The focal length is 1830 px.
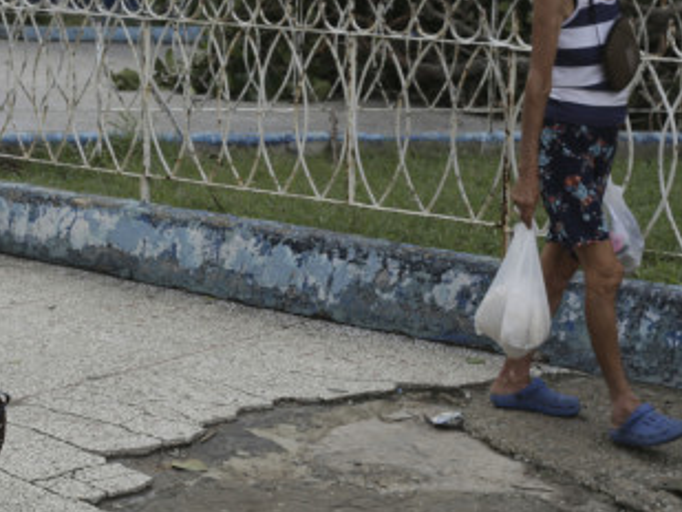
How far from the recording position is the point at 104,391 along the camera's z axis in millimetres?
6144

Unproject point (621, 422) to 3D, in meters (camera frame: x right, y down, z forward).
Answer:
(0.85, 0.51, 5.72)

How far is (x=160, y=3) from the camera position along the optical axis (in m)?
14.9

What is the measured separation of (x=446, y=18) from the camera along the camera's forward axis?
7.21m

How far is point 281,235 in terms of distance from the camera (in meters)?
7.31

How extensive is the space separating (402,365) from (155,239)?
1.53 metres

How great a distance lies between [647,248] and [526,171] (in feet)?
7.43

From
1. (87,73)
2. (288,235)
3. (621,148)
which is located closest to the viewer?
(288,235)

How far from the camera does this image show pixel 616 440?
5751 mm

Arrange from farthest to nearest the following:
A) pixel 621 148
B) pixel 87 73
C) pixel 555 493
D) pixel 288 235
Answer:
pixel 621 148 > pixel 87 73 > pixel 288 235 > pixel 555 493

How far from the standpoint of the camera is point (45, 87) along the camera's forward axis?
29.8 ft

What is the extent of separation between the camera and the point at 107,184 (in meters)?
8.90

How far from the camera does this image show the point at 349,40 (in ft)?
24.5

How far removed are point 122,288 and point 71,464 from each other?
233 cm

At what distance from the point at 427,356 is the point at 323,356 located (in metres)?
0.38

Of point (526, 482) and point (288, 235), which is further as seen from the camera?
point (288, 235)

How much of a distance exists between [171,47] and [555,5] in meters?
3.98

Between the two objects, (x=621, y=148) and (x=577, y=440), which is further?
(x=621, y=148)

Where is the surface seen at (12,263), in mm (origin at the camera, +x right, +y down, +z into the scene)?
(-1468, 35, 8089)

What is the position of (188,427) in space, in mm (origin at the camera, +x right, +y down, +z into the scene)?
(-482, 542, 5784)

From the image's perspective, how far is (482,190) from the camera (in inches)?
351

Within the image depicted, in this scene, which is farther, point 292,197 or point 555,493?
point 292,197

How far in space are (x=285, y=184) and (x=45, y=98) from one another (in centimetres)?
127
